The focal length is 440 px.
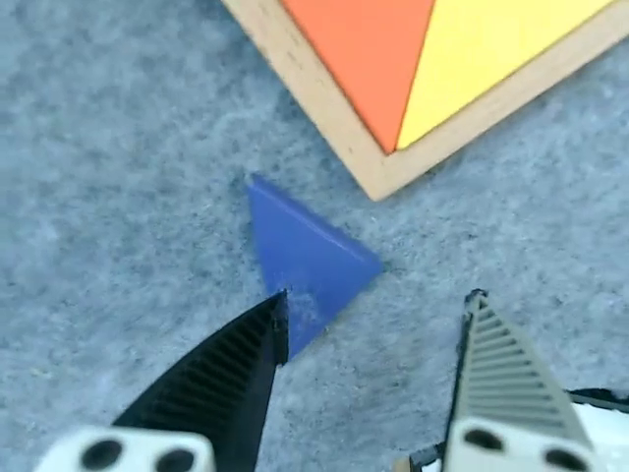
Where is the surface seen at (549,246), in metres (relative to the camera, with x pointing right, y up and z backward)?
(0.072, -0.004, -0.137)

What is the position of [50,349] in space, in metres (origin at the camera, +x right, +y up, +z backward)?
(-0.082, -0.035, -0.138)

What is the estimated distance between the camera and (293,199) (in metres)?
0.120

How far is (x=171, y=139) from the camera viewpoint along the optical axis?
10.9 centimetres

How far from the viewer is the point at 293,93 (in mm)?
98

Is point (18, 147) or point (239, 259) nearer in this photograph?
point (18, 147)

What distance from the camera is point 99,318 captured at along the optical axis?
134mm

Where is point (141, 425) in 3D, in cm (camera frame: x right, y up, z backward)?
(-3.1, -3.4, -7.9)

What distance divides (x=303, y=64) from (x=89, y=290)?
8.8 centimetres

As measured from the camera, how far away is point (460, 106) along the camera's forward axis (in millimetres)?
103

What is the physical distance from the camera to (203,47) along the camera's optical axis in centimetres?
9.9

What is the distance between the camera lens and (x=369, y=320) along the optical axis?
0.145m

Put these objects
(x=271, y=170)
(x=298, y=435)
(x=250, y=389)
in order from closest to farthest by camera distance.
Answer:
(x=250, y=389), (x=271, y=170), (x=298, y=435)

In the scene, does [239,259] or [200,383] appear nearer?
[200,383]

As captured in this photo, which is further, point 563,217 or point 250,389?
point 563,217

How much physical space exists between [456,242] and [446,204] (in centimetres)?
1.4

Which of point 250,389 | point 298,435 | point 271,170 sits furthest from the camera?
point 298,435

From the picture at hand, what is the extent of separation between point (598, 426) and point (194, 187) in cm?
17.7

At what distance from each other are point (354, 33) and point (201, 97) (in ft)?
0.125

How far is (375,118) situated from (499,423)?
6.7cm

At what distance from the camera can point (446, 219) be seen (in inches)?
5.05

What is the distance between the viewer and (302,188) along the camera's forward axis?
0.119m

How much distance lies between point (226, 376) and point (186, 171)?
52mm
